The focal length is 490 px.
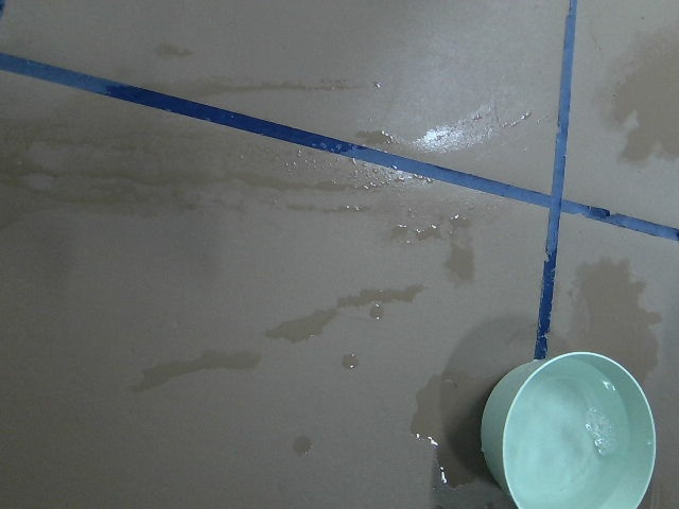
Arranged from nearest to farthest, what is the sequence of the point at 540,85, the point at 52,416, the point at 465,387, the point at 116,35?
the point at 52,416
the point at 116,35
the point at 465,387
the point at 540,85

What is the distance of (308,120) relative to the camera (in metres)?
0.333

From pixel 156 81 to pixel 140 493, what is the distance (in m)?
0.248

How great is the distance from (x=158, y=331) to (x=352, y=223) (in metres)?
0.141

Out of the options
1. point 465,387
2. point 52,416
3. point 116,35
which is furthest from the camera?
point 465,387

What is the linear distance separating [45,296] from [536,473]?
1.106ft

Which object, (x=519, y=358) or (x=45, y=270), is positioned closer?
(x=45, y=270)

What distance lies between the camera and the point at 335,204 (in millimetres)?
333

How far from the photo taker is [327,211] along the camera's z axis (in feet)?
1.087

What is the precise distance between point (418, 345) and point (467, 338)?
0.125ft

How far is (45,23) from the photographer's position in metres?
0.294

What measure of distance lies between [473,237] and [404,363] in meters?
0.105

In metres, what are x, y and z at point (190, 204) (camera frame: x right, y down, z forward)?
(-0.093, -0.033, 0.307)

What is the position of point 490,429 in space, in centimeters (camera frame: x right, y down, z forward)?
(10.0, 11.4, 32.7)

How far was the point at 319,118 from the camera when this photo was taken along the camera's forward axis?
0.336 m

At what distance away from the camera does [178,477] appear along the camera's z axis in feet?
0.954

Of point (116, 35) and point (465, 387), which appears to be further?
point (465, 387)

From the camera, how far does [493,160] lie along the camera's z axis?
0.371m

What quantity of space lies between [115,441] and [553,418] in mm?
291

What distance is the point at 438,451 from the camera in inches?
13.26

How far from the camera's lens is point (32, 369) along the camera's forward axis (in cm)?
27.5

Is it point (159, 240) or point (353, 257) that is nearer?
point (159, 240)

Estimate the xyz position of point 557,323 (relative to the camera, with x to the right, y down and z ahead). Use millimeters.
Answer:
(164, 50, 372)
